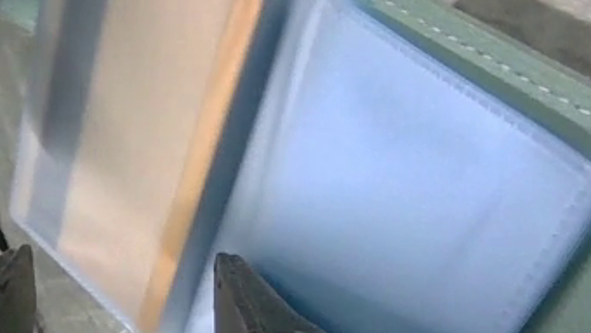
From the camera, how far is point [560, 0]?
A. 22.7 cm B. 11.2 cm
B
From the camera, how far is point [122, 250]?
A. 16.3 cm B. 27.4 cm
A
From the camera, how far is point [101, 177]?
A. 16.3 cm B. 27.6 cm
A
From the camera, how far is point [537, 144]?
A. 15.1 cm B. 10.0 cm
B
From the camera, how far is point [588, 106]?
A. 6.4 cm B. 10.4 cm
B
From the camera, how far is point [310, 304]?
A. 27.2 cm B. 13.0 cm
B
